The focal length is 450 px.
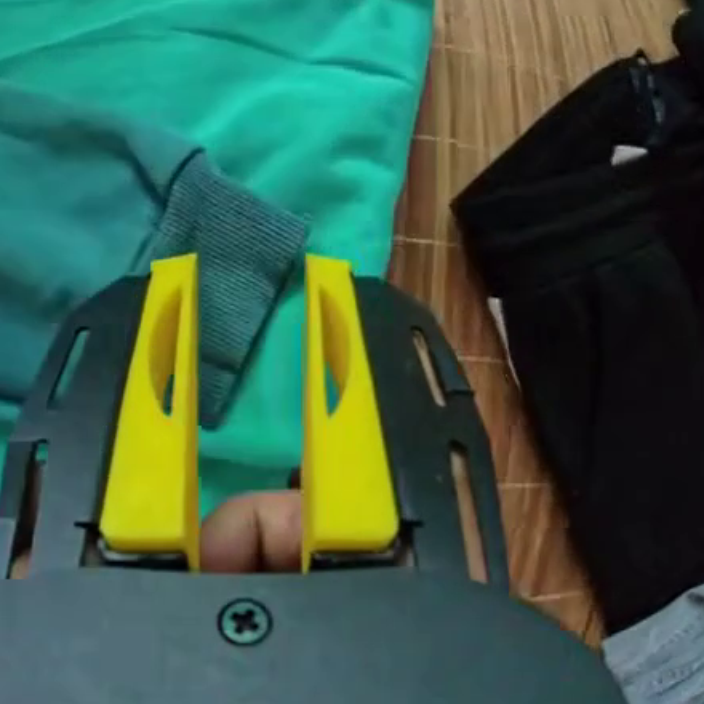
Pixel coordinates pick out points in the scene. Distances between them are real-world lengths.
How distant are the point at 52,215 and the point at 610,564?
340mm

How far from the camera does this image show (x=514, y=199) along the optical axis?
0.188m

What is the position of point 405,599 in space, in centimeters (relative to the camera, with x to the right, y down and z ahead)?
(0.8, 3.2, 5.4)

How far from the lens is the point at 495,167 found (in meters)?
0.204

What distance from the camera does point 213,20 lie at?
0.574ft

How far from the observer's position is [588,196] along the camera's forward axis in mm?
199

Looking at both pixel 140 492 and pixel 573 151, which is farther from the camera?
pixel 573 151

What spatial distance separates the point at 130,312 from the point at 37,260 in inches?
4.69

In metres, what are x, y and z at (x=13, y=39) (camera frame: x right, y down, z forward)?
(-0.187, -0.176, 0.161)

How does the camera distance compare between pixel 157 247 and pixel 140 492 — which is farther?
pixel 157 247

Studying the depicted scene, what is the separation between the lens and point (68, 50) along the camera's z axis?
166mm

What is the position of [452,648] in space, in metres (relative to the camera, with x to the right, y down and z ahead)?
(0.014, 0.037, 0.051)

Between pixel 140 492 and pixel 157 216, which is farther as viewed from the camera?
pixel 157 216

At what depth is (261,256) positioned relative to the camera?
0.554 ft

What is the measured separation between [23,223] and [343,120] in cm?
15.6

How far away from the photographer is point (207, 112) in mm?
175

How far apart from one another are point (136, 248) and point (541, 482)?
22.6cm

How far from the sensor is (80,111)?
0.162 meters

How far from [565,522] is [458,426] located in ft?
0.622

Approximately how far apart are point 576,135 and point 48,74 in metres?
0.282

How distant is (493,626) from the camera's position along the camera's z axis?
53 mm
